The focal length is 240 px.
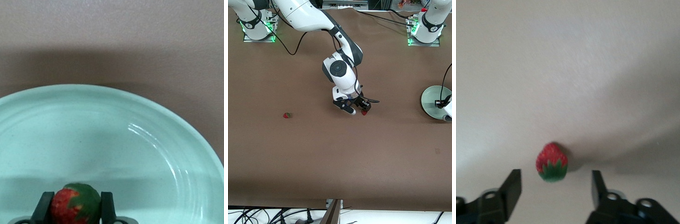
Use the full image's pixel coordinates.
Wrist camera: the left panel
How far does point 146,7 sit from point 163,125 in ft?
0.223

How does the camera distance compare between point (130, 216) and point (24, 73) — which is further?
point (130, 216)

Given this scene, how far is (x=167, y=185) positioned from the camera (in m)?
0.172

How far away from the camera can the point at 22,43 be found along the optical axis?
0.140 m

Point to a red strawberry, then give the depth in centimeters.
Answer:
(75, 214), 12.6 centimeters

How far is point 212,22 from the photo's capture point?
0.476 ft

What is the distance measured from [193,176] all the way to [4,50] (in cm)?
14.3

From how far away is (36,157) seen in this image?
0.161m

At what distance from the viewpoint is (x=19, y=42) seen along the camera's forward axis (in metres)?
0.139

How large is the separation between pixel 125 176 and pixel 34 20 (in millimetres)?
116

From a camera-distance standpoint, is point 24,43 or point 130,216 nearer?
point 24,43

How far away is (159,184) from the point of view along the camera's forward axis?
0.173 meters

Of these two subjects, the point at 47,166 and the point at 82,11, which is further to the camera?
the point at 47,166

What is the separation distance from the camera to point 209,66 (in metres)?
0.154

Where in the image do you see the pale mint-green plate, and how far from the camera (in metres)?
(77, 137), 0.158 metres

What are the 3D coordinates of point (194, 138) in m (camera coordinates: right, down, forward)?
(0.046, 0.015, 0.142)

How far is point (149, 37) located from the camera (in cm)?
14.5

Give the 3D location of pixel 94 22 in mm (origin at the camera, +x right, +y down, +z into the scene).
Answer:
(-10, -51, 140)

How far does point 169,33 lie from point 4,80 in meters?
0.104
